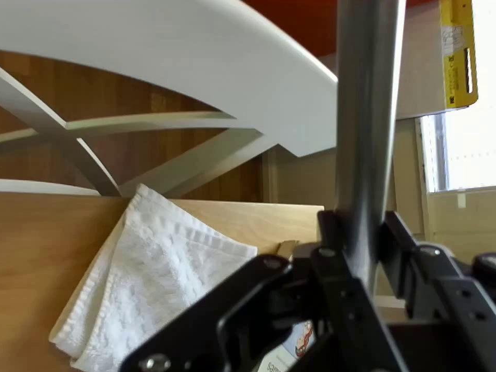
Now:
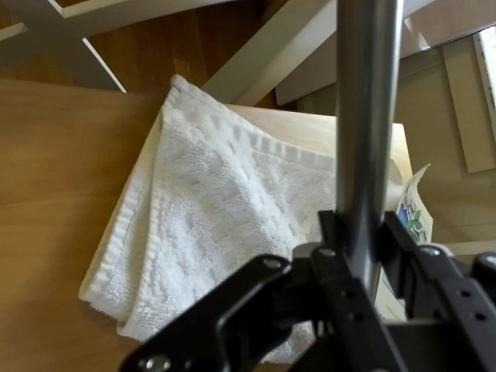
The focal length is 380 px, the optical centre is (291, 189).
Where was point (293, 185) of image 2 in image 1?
[214, 264]
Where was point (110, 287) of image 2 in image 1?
[71, 335]
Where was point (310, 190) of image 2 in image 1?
[226, 268]
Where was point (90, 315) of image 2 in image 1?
[54, 351]
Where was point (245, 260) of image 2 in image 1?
[168, 319]
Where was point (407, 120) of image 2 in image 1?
hidden
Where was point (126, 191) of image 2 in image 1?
[91, 267]
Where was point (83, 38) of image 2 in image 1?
[78, 138]
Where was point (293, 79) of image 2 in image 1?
hidden
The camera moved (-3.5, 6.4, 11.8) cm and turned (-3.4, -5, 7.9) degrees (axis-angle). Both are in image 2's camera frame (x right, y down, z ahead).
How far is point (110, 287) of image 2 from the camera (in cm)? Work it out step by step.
Same point in image 1: (71, 335)
Lens distortion: small
Corrected for the turn = (71, 335) rotated by (3.4, 5, -7.9) degrees = (136, 329)
Parallax in y = 329 − 287 = 42 px
Pixels from centre = 329 − 189 = 140 px
Depth = (focal length × move down − pixels from centre × move ahead) / parallax = (380 × 6.4 − 140 × 11.8) / 42 = (2432 − 1652) / 42 = 780 / 42 = 18.6 cm
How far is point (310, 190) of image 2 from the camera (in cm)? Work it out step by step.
Same point in image 1: (226, 268)
Lens distortion: small
Corrected for the turn = (226, 268) rotated by (3.4, 5, -7.9) degrees = (270, 250)
Parallax in y = 250 − 190 = 60 px
Pixels from centre = 250 − 189 = 61 px
Depth = (focal length × move down − pixels from centre × move ahead) / parallax = (380 × 6.4 − 61 × 11.8) / 60 = (2432 − 719.8) / 60 = 1712.2 / 60 = 28.5 cm
